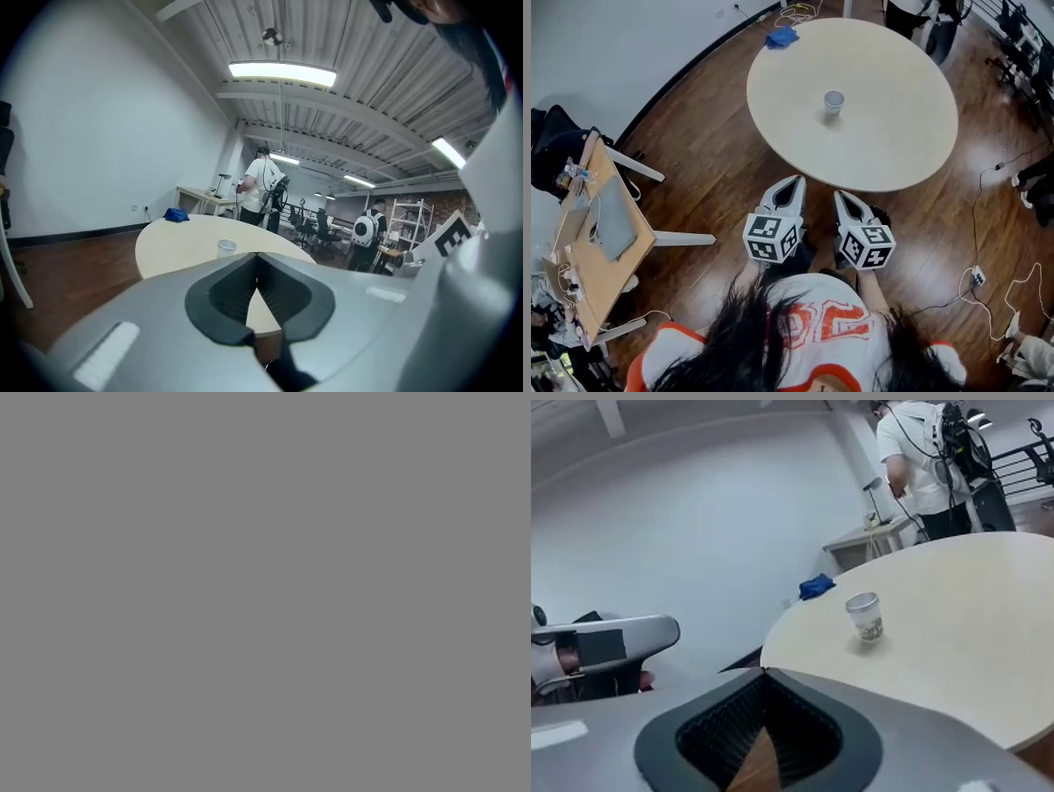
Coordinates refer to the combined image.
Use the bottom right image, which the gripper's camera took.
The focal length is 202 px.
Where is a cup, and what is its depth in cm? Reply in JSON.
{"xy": [864, 617], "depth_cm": 37.9}
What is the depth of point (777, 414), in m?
2.10
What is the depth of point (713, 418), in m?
1.81
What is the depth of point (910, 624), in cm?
38.3
